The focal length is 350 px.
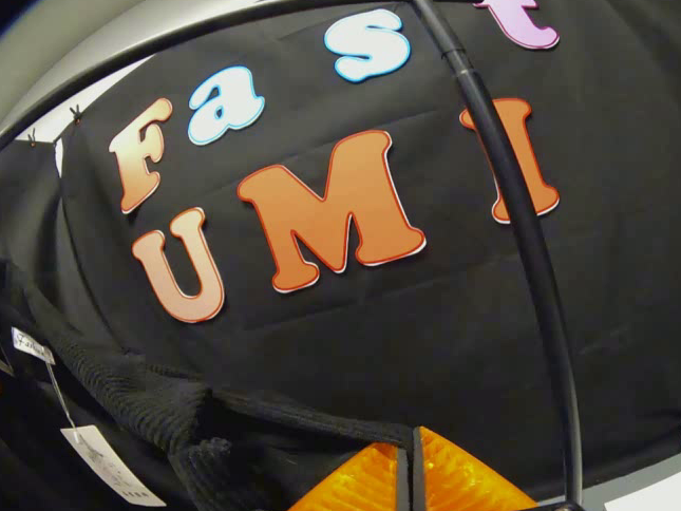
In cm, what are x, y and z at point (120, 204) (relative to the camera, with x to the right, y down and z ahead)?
(-74.7, -19.9, 93.4)

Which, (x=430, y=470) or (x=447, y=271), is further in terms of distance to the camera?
(x=447, y=271)

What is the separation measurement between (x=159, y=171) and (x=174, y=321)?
509mm

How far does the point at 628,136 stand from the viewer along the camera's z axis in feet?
1.913

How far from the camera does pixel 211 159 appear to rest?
82.8 cm

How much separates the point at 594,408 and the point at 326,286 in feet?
2.859

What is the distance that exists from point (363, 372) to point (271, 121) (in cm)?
75.2

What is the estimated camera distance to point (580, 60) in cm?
58.6

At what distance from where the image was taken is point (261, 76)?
0.781 metres

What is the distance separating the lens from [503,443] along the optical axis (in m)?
0.746

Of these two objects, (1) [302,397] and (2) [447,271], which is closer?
(2) [447,271]

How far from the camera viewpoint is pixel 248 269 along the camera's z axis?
0.833 m

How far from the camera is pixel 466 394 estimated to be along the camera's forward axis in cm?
75.2

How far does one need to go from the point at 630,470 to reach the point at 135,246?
1.941 metres

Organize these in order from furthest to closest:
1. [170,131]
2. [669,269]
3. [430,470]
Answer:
[170,131] > [669,269] > [430,470]

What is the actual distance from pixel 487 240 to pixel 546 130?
1.146ft

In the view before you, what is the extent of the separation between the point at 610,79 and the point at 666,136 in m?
0.250

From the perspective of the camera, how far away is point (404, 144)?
0.712m

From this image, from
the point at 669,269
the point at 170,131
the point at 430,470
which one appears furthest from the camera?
the point at 170,131

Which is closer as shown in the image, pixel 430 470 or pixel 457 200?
pixel 430 470

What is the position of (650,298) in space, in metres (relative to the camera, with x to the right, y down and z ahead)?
(0.824, 0.123, 0.608)

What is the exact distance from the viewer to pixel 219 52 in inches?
32.13

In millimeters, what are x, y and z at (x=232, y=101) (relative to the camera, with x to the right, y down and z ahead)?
(-316, -476, 807)
